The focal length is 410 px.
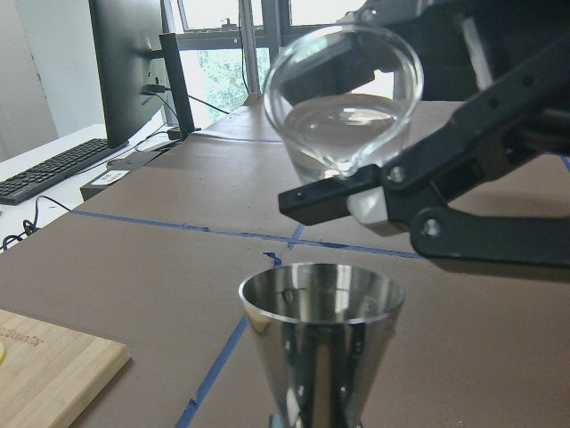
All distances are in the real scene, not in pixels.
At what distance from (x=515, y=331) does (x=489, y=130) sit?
353 millimetres

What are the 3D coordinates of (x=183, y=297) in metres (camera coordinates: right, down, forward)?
(-0.118, 0.093, 0.477)

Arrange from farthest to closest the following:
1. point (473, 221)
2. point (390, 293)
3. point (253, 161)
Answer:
point (253, 161), point (390, 293), point (473, 221)

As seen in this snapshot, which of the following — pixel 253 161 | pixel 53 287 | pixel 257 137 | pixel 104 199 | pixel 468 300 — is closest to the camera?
pixel 468 300

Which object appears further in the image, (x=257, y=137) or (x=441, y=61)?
(x=257, y=137)

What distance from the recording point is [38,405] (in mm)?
338

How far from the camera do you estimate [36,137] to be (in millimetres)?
2168

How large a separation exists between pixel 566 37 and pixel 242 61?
1.256 metres

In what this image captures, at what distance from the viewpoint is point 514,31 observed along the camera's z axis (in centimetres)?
12.4

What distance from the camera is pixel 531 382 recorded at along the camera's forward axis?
34.5 cm

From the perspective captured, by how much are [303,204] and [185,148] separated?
2.818 feet

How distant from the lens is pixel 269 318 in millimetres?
152

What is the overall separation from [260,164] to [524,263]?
74.5 centimetres

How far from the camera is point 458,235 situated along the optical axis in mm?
115

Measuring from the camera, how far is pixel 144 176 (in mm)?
815

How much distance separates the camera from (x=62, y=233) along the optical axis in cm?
63.3

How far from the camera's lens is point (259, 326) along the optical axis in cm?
15.8

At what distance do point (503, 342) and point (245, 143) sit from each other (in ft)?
2.325

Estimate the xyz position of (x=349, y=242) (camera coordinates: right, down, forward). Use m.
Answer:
(0.086, 0.035, 0.557)

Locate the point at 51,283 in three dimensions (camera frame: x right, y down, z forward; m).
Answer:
(-0.293, 0.085, 0.518)

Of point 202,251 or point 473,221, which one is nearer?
point 473,221

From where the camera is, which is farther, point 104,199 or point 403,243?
point 104,199

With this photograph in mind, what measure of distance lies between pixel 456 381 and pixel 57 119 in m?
2.259
